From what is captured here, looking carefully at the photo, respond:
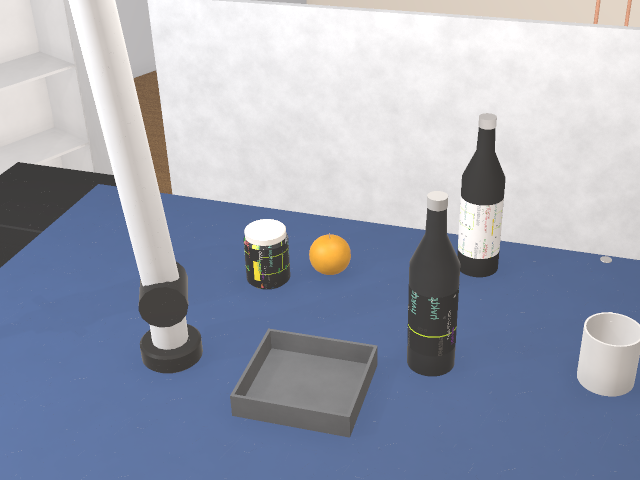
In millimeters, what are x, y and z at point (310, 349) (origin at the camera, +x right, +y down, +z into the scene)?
(-15, 177, 1457)

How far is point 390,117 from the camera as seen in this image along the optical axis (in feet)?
6.818

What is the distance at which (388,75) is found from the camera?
6.652ft

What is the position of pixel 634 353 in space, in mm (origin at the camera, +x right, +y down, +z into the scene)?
(463, 167, 1326)

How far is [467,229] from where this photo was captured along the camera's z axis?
1.608 m

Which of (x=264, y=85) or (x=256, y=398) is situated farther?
(x=264, y=85)

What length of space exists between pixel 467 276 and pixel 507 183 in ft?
1.593

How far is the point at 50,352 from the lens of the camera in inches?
58.80

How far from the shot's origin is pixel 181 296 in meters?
1.371

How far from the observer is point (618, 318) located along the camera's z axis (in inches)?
54.36

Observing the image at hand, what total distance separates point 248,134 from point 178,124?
0.629 ft

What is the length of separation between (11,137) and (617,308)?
2301mm

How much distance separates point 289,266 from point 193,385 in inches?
12.85

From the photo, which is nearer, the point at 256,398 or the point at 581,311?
the point at 256,398

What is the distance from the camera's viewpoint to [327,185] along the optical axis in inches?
87.65

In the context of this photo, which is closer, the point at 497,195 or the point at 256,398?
the point at 256,398

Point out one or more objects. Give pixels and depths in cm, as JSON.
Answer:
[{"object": "tray", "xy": [306, 382], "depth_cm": 140.4}, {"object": "mug", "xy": [608, 360], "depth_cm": 132.7}]

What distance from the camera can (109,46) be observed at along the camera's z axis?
117.7cm
